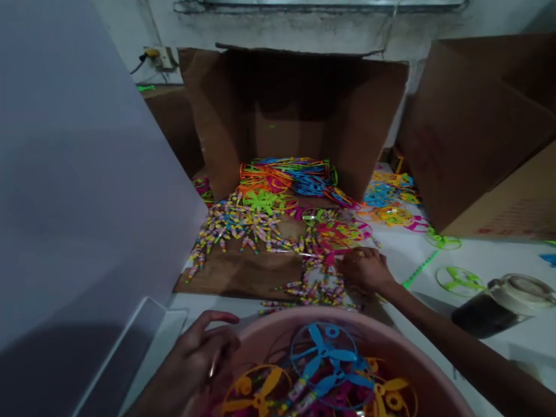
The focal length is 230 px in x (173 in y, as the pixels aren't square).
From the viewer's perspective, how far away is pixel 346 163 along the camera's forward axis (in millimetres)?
737

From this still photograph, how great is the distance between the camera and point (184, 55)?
43.9 cm

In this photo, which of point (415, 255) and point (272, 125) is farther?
point (272, 125)

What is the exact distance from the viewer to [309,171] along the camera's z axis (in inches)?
33.85

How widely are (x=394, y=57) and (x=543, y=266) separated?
99.3 centimetres

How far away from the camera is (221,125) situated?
618 mm

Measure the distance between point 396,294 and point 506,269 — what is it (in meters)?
0.40

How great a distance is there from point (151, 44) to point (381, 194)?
1.09 m

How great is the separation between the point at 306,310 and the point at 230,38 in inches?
43.15

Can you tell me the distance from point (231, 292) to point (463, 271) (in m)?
0.55

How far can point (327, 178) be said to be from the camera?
0.82 m

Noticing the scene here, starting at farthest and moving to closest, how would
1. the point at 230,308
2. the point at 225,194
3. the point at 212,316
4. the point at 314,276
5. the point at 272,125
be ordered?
the point at 272,125 > the point at 225,194 > the point at 314,276 > the point at 230,308 > the point at 212,316

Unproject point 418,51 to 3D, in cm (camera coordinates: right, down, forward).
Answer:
(49.7, -74.2, 75.1)

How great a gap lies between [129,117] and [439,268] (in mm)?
783

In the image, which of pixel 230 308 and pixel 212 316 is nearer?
pixel 212 316

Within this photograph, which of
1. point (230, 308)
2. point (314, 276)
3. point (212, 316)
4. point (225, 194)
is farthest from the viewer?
point (225, 194)

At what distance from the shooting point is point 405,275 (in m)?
0.55

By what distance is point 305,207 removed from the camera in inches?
29.77

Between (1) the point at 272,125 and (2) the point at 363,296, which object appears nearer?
(2) the point at 363,296

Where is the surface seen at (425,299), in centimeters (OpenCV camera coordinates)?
(32.3, 26.3, 50.6)

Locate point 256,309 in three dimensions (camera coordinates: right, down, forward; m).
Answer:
(-0.042, 0.272, 0.501)

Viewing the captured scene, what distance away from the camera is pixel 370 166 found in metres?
0.65

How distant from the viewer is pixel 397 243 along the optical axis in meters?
0.64
